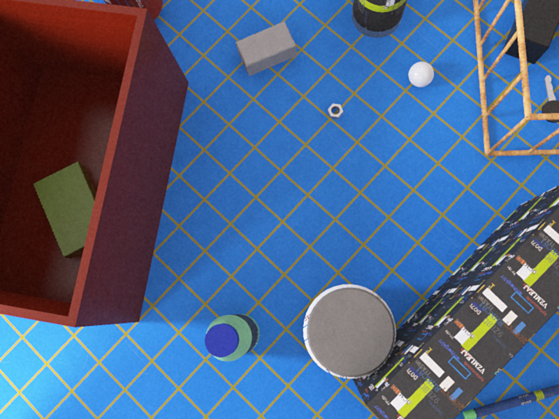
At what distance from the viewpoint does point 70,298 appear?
63.2cm

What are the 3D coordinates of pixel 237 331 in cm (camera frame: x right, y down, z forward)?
(-4.0, 11.5, 50.7)

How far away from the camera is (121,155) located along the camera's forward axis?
0.500 meters

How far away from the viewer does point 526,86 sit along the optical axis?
0.511m

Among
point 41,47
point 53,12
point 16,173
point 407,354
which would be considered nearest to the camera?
point 407,354

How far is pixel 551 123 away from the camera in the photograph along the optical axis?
63.5 centimetres

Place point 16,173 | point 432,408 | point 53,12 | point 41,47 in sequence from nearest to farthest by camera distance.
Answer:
point 432,408
point 53,12
point 41,47
point 16,173

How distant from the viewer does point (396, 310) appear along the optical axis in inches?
23.94

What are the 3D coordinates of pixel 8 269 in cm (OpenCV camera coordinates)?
(-32.5, 7.3, 64.4)

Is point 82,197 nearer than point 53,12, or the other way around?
point 53,12

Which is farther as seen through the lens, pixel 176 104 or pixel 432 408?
pixel 176 104

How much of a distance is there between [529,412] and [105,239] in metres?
0.480

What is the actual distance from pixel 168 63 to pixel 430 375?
41.3cm

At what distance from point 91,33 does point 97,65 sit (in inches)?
3.53

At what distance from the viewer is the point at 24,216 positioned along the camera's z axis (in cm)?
65.4

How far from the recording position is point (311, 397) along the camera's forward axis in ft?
1.959

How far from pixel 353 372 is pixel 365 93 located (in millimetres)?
342

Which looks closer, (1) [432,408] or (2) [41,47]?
(1) [432,408]

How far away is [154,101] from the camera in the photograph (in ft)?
1.850

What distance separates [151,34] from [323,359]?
0.354m

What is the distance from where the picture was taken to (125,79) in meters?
0.496

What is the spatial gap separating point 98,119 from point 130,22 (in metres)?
0.181

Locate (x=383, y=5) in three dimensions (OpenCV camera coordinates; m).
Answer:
(0.116, -0.228, 0.596)
